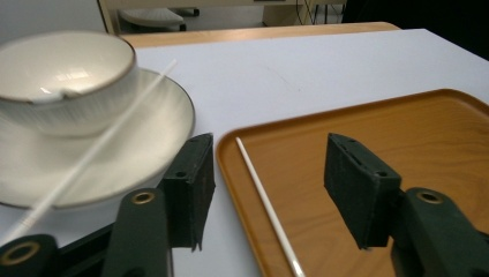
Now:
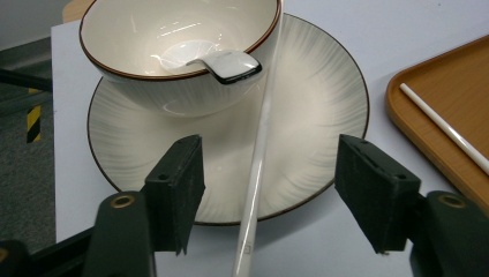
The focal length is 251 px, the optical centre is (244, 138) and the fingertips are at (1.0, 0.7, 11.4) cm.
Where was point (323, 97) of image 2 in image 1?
[168, 138]
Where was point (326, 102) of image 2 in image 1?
[170, 142]
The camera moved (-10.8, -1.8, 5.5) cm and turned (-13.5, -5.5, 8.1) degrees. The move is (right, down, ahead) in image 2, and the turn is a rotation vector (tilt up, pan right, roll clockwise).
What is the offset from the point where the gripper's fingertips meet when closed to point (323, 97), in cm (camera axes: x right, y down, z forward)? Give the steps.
Match in image 1: (168, 138)
Lens distortion: small
With the camera's turn undone = (168, 138) rotated by (13.5, 5.5, -8.1) degrees = (189, 88)
Disparity in x = 189 - 323 = -134 px
Pixels from centre = 189 - 244 = -55 px
Depth = (focal length * move right - pixels from centre * move ahead) / disparity = (251 * (-10.8) - (-55) * 5.5) / (-134) = (-2710.8 - (-302.5)) / (-134) = -2408.3 / (-134) = 18.0 cm
Right of the camera = (x - centre x) * depth / focal length = (323 - 244) * 18.0 / 251 = 5.7 cm
Down from the camera = (y - centre y) * depth / focal length = (97 - 138) * 18.0 / 251 = -2.9 cm
Offset = (right, down, depth) - fingertips = (5.7, -2.9, 18.0) - (1.0, 0.7, 11.4) = (4.7, -3.6, 6.6) cm
Between the fingers? no
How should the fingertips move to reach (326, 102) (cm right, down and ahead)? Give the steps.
Match in image 1: (170, 142)
Lens distortion: small
With the camera's turn undone = (170, 142) rotated by (13.5, 5.5, -8.1) degrees = (192, 92)
Disparity in x = 192 - 326 = -134 px
Pixels from centre = 192 - 244 = -52 px
Depth = (focal length * move right - pixels from centre * move ahead) / disparity = (251 * (-10.8) - (-52) * 5.5) / (-134) = (-2710.8 - (-286)) / (-134) = -2424.8 / (-134) = 18.1 cm
Right of the camera = (x - centre x) * depth / focal length = (326 - 244) * 18.1 / 251 = 5.9 cm
Down from the camera = (y - centre y) * depth / focal length = (102 - 138) * 18.1 / 251 = -2.6 cm
Offset = (right, down, depth) - fingertips = (5.9, -2.6, 18.1) - (1.0, 0.7, 11.4) = (4.9, -3.3, 6.7) cm
Between the fingers? no
